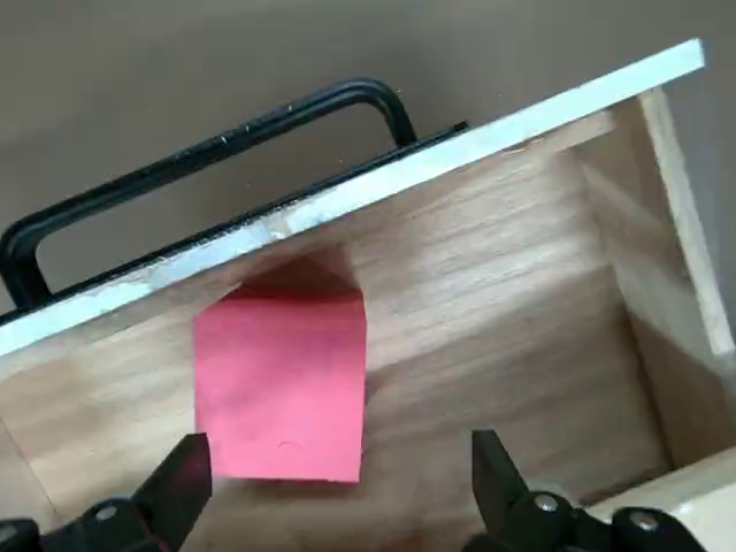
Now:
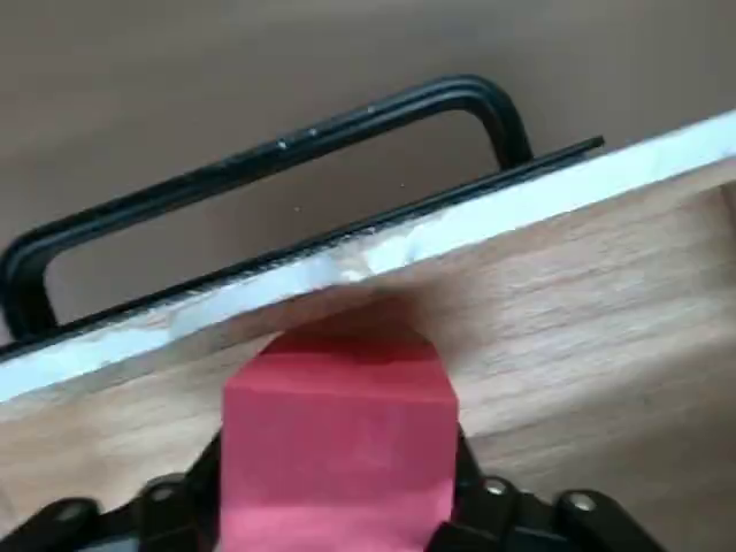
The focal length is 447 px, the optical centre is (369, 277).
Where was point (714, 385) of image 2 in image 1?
[578, 307]
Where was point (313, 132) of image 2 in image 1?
[247, 128]
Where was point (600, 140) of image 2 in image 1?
[464, 124]
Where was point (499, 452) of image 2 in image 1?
[418, 372]
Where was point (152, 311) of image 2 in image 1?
[133, 271]
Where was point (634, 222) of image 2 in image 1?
[510, 184]
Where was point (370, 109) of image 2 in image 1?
[290, 108]
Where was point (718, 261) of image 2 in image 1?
[575, 211]
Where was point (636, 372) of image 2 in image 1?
[519, 301]
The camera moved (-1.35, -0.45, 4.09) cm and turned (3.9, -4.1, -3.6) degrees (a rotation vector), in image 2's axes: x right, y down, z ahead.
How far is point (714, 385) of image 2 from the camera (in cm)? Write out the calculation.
Same point in image 1: (578, 307)
Lens distortion: small
Corrected for the turn = (578, 307) rotated by (-3.9, 4.1, 3.6) degrees = (617, 354)
Parallax in x = 617 - 714 = -97 px
Pixels from centre = 617 - 369 = 248 px
Depth = (focal length × move right - pixels from centre × move ahead) / parallax = (447 × (-1.35) - 248 × 4.09) / (-97) = (-603.45 - 1014.32) / (-97) = -1617.77 / (-97) = 16.7 cm
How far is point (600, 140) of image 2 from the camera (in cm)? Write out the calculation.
Same point in image 1: (464, 124)
Lens distortion: small
Corrected for the turn = (464, 124) rotated by (-3.9, 4.1, 3.6) degrees = (504, 162)
Parallax in x = 504 - 600 = -96 px
Pixels from centre = 504 - 369 = 135 px
Depth = (focal length × move right - pixels from centre × move ahead) / parallax = (447 × (-1.35) - 135 × 4.09) / (-96) = (-603.45 - 552.15) / (-96) = -1155.6 / (-96) = 12.0 cm
